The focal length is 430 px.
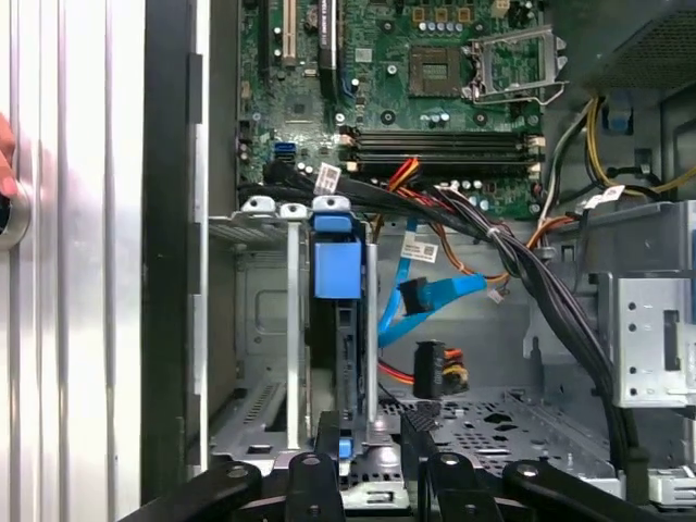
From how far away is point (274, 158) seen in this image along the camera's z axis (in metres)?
0.34

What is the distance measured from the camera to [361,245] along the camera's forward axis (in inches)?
8.32

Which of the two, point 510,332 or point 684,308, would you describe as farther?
point 510,332

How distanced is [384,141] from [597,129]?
18.4 centimetres

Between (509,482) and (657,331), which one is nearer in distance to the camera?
(509,482)

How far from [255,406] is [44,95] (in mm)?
316

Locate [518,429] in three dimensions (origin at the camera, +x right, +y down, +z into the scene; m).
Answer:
(0.117, 0.111, 0.291)

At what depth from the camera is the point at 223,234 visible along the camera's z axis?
283 millimetres

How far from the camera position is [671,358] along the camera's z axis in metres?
0.20

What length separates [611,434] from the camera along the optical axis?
0.22m

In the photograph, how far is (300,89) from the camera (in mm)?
347

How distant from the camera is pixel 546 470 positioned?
109 mm

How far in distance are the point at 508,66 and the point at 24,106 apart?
1.328 feet

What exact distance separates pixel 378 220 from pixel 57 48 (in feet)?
1.03

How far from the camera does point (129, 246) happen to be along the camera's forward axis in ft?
1.19

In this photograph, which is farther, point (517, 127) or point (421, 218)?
point (517, 127)

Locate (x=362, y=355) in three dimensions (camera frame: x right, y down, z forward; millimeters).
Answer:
(9, 45, 217)

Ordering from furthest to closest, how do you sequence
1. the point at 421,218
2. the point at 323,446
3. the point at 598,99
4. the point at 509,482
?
the point at 598,99 → the point at 421,218 → the point at 323,446 → the point at 509,482

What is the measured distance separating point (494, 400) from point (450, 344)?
0.06 meters

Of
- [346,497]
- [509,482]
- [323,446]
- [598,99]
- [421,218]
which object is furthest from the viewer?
[598,99]

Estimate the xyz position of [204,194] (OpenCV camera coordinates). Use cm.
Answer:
(-6.3, -3.2, 19.2)

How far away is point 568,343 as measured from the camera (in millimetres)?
235

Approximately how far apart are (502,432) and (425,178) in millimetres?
192
